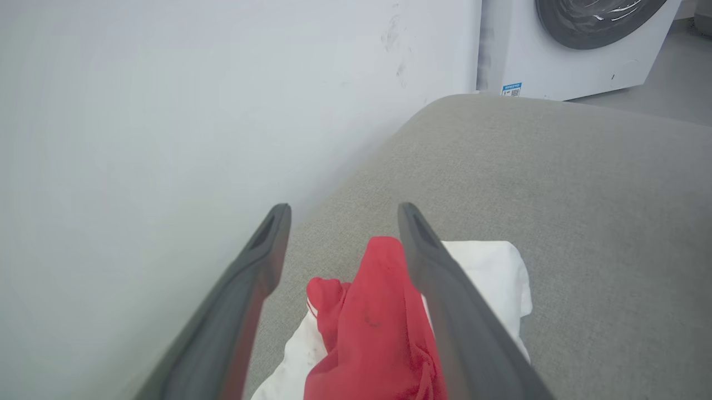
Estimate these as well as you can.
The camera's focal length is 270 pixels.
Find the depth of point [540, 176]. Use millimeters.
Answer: 355
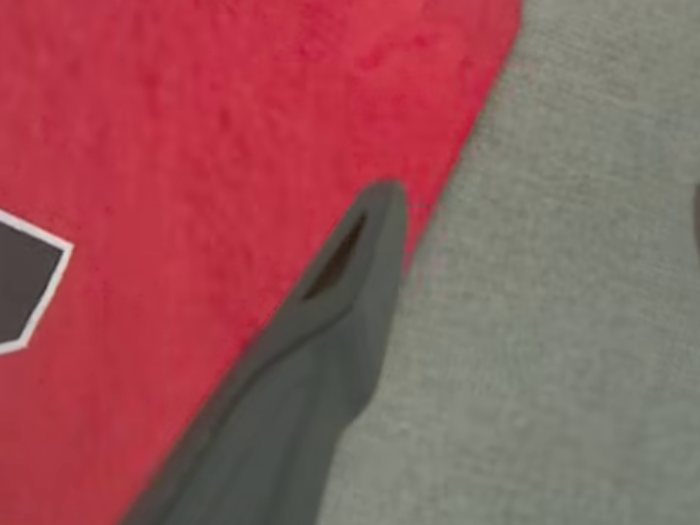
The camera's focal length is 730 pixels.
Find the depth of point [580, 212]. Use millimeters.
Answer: 211
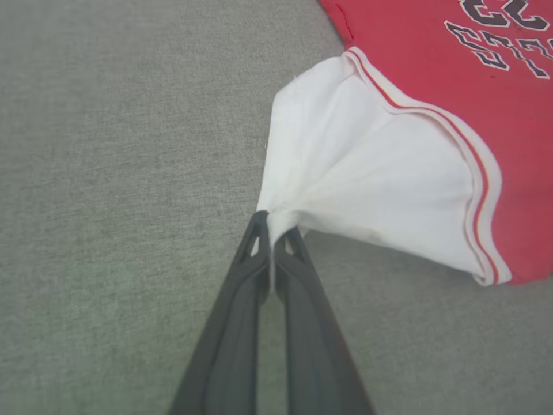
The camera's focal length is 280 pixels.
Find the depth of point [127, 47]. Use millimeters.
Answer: 189
